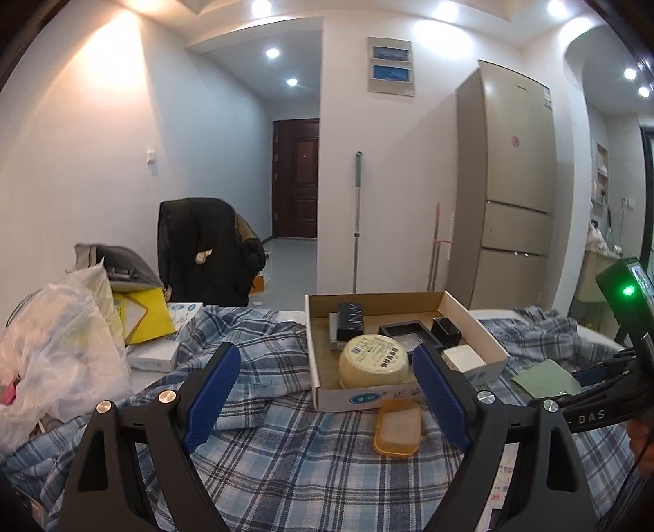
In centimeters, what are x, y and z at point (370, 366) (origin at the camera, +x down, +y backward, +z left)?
(8.4, -22.2, -4.1)

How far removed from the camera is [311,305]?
372 mm

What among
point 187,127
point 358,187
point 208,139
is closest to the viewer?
point 358,187

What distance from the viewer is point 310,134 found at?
3.783 metres

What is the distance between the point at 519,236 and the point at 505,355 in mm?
1188

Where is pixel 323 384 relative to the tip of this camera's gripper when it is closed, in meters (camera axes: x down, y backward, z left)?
(0.083, -0.126, 0.003)

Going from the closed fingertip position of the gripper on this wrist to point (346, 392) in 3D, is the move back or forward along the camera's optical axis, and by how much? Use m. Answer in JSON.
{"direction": "forward", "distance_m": 0.079}

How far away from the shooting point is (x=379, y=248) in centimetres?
166.6

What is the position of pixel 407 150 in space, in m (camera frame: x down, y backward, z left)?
(-0.818, -1.436, -0.529)

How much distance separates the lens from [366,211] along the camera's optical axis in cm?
160.1

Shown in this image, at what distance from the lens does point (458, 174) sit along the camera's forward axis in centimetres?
140.1

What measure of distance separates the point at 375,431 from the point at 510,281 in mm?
1364

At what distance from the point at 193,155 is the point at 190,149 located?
7.1cm

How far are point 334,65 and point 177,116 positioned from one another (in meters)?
1.365

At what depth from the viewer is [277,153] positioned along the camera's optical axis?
156.46 inches

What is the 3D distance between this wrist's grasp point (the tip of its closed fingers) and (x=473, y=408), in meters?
0.083

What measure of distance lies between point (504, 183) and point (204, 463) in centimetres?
144.9

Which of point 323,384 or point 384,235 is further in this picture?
point 384,235

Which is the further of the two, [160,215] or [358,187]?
[358,187]

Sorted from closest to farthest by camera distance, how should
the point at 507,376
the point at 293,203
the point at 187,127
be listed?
the point at 507,376
the point at 187,127
the point at 293,203

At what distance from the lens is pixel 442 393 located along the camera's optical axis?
0.260 feet

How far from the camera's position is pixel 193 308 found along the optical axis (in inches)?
15.06

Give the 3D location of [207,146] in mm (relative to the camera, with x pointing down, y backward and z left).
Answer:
(-1326, -2110, 1222)

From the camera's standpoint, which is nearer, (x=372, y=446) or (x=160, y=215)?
(x=372, y=446)

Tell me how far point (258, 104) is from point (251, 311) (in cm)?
391.0

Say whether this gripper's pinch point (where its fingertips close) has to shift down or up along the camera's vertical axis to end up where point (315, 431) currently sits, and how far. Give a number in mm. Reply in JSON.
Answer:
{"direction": "down", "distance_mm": 107}

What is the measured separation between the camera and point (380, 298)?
1.258 ft
